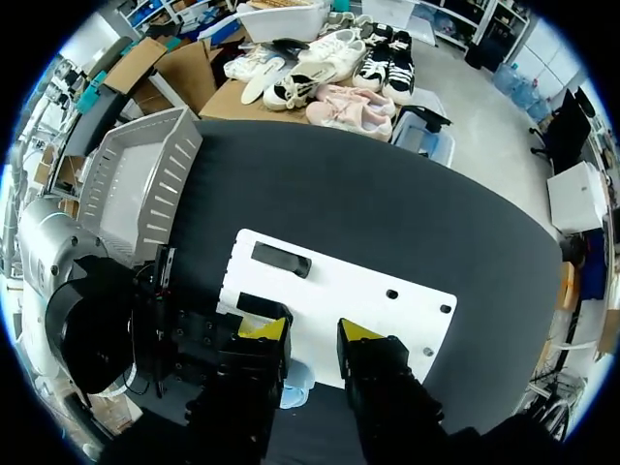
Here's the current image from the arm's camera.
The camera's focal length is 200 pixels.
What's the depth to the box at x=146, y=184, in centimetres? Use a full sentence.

From where the picture was taken, the box at x=146, y=184 is about 18.7 centimetres away.

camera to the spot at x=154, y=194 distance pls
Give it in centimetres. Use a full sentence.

The spot at x=154, y=194 appears at a camera distance of 20.9 centimetres.

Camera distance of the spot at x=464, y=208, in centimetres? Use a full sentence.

In this image, the depth of the spot at x=464, y=208 is roughly 23.4 centimetres.

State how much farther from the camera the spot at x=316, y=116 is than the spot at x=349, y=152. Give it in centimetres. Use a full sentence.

Along the optical axis, the spot at x=316, y=116 is offset behind the spot at x=349, y=152 by 23.4 centimetres.

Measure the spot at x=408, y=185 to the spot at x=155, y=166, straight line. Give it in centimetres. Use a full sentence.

The spot at x=408, y=185 and the spot at x=155, y=166 are 33.5 centimetres apart.

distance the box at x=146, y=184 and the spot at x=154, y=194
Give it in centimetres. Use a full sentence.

The distance separating the box at x=146, y=184 and the spot at x=154, y=194 is roughly 2.4 centimetres.

